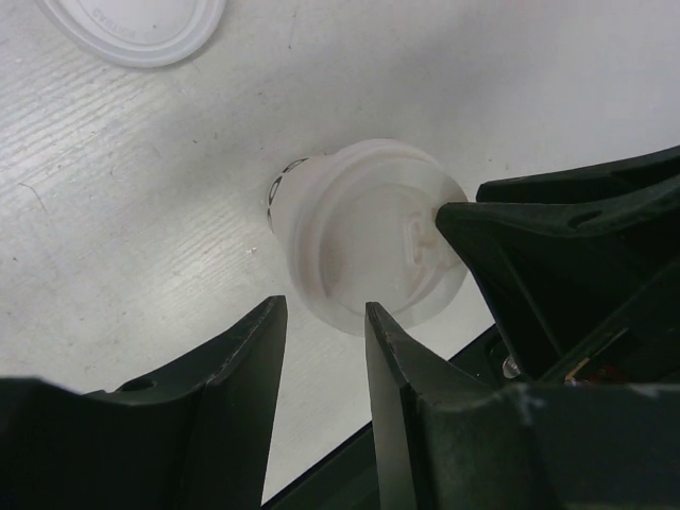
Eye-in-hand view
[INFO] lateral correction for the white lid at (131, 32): left
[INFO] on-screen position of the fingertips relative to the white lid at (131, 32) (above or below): below
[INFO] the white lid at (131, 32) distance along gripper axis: 145mm
